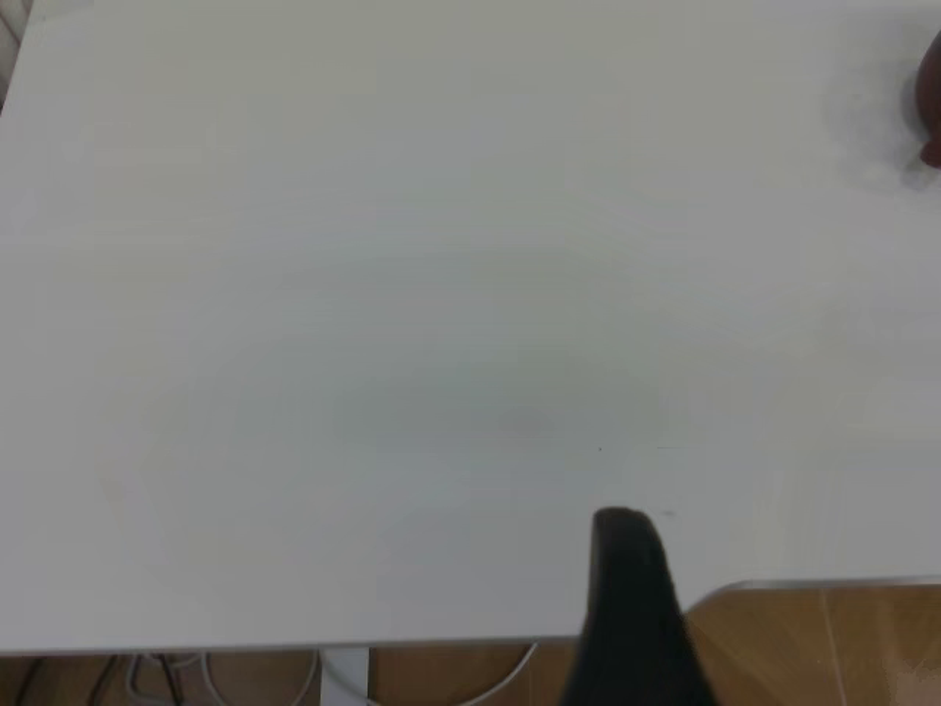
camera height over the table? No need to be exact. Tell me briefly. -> The lens's height over the table is 0.47 m.
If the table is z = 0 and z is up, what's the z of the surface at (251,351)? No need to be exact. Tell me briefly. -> The surface at (251,351) is 0.00 m above the table.
